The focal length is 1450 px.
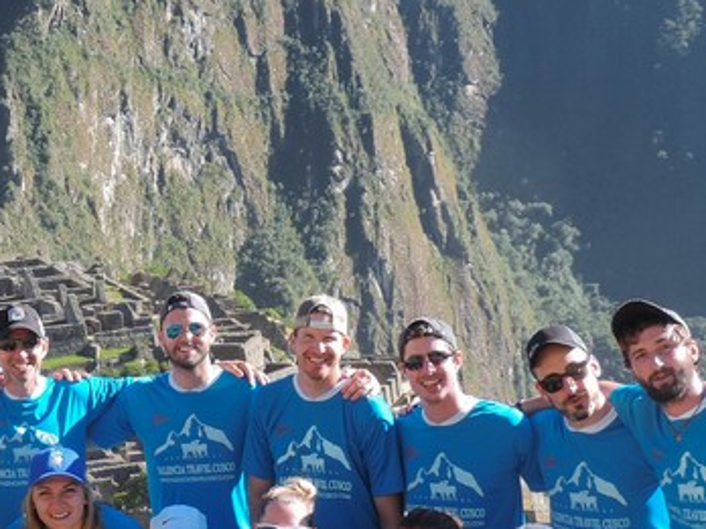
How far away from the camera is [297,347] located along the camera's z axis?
742 cm

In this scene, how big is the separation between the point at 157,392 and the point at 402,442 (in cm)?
133

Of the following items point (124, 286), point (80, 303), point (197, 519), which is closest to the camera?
point (197, 519)

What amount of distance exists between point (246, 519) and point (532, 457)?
5.11ft

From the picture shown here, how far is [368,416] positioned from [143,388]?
1.26 meters

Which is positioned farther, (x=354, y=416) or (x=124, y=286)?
(x=124, y=286)

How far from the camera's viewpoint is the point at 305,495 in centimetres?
654

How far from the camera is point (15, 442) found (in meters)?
7.59

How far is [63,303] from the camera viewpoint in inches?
1678

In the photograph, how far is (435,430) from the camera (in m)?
7.30

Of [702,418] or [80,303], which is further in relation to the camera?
[80,303]

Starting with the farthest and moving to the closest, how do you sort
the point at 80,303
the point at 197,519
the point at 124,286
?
the point at 124,286 > the point at 80,303 > the point at 197,519

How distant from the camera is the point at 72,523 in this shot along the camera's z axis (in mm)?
7038

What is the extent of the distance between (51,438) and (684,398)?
126 inches

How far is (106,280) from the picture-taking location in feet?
177

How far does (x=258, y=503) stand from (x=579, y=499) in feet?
5.11

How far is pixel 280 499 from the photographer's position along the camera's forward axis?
645 cm

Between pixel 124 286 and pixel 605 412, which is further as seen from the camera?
pixel 124 286

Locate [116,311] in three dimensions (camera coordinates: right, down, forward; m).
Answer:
(-6.94, 1.38, 42.32)

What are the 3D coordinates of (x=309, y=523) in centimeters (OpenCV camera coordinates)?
(-20, 117, 658)

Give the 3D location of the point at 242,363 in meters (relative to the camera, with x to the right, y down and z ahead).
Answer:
(-0.64, 0.57, 8.34)

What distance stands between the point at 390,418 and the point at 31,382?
1.92 m

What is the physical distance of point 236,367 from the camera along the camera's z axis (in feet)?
26.1
